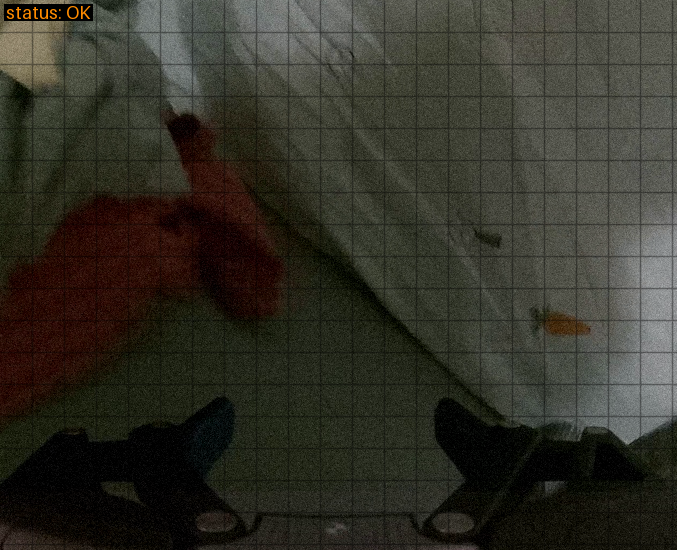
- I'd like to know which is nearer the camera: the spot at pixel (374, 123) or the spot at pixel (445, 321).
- In the depth comparison of the spot at pixel (374, 123) and the spot at pixel (445, 321), the closer one is the spot at pixel (374, 123).
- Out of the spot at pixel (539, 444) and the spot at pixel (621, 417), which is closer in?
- For the spot at pixel (539, 444) versus the spot at pixel (621, 417), closer to the camera is the spot at pixel (539, 444).
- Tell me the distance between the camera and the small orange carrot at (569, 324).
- The picture puts the small orange carrot at (569, 324) at a depth of 15.5 inches.
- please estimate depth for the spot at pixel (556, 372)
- The depth at the spot at pixel (556, 372) is 16.4 inches.
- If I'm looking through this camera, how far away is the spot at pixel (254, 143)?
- The spot at pixel (254, 143) is at a depth of 16.5 inches.
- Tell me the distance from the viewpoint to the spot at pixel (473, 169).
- From the viewpoint of this photo, the spot at pixel (473, 169) is 14.5 inches away.
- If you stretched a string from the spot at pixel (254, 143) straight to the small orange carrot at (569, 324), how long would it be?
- The distance of the spot at pixel (254, 143) from the small orange carrot at (569, 324) is about 15.9 inches.
